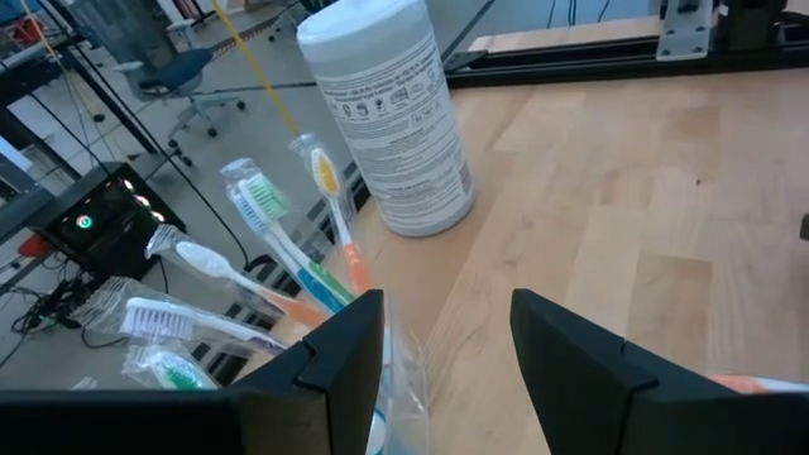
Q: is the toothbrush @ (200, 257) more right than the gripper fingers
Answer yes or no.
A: no
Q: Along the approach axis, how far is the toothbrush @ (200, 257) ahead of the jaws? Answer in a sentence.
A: In the pointing direction, the distance still to close between the jaws and the toothbrush @ (200, 257) is 4.7 in.
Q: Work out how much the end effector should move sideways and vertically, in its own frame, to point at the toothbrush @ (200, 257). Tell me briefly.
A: Go 5.2 in to the left and 1.6 in down.
